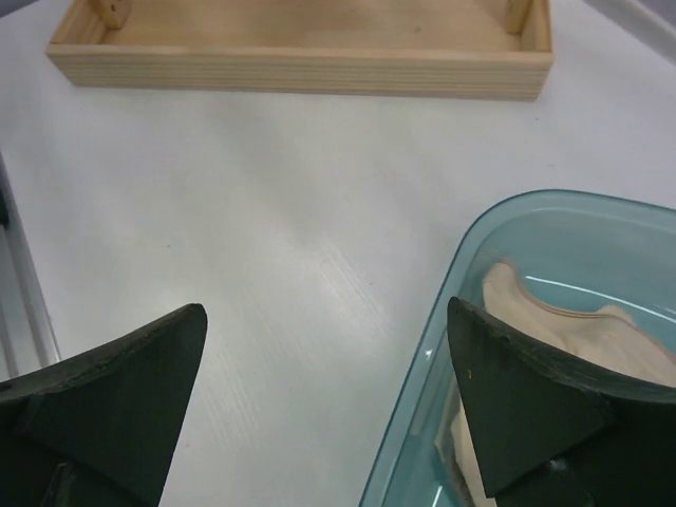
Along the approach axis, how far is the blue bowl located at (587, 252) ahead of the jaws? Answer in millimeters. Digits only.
130
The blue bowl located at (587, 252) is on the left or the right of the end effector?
right
